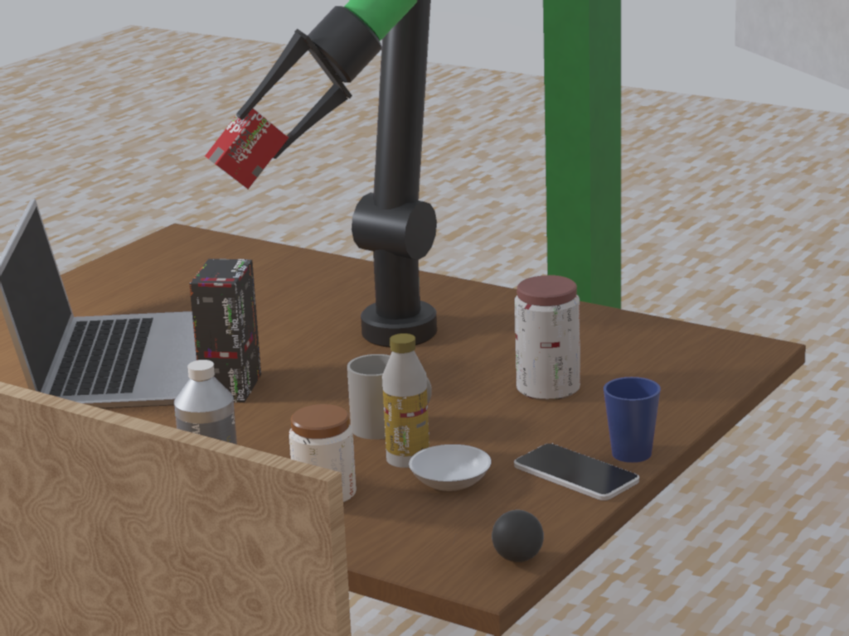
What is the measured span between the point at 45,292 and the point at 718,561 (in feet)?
5.54

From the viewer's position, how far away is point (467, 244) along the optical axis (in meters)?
5.57

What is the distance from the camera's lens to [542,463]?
226.3 centimetres

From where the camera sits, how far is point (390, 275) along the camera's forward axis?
8.570 feet

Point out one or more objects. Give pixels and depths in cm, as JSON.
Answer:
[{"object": "box", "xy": [246, 147], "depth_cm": 229.9}, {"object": "laptop", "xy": [86, 344], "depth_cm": 265.5}]

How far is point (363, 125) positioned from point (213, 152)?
14.836 feet

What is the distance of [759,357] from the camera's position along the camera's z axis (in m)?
2.55

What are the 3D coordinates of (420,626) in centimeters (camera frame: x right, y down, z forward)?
(-0.7, 58.8, 359.9)

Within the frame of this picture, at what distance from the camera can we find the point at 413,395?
7.385 feet

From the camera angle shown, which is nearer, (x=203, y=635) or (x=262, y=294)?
(x=203, y=635)

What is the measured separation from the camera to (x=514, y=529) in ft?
6.66

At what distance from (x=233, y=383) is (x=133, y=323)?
1.029 ft

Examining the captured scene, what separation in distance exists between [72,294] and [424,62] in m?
0.70

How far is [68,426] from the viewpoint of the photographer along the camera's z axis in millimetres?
1792

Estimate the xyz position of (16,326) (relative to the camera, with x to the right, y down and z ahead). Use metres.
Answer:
(-0.527, 0.011, 2.442)

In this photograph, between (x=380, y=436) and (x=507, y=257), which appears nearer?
(x=380, y=436)

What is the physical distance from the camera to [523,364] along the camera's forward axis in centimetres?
244.0

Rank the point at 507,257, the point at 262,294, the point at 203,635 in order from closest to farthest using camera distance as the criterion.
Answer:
1. the point at 203,635
2. the point at 262,294
3. the point at 507,257
